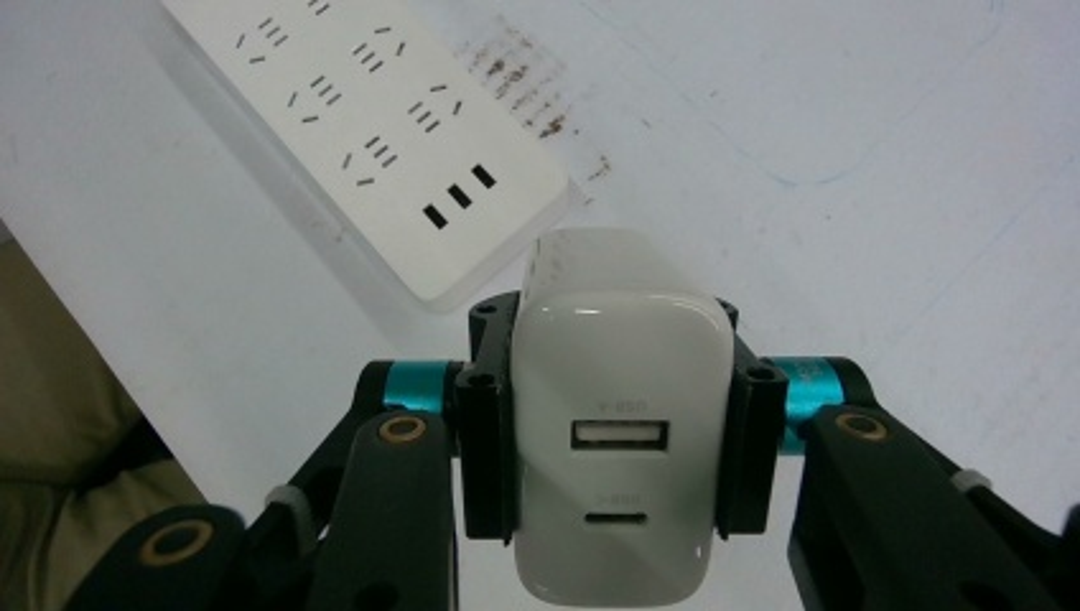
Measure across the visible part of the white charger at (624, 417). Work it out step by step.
Real size ~ 3.0 cm
Edges: (515, 417), (724, 417)
Size in the image = 724 - 515 = 209 px
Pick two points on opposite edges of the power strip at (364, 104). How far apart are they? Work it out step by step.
Real size ~ 8.4 cm
Edges: (303, 164), (433, 39)
Size in the image = sqrt((433 - 303)**2 + (164 - 39)**2) = 180 px
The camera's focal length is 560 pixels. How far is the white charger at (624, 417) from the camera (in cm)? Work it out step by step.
Distance = focal length * real size / size in the image = 560 * 3.0 / 209 = 8.0 cm
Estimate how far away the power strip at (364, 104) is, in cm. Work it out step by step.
Distance = focal length * real size / size in the image = 560 * 8.4 / 180 = 26.1 cm
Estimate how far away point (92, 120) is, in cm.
28.4
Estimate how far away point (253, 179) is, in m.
0.277
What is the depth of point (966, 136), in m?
0.276
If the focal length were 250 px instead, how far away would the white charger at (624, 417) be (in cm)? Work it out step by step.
Distance = focal length * real size / size in the image = 250 * 3.0 / 209 = 3.6 cm
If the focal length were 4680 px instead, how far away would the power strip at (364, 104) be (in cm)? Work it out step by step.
Distance = focal length * real size / size in the image = 4680 * 8.4 / 180 = 218.4 cm
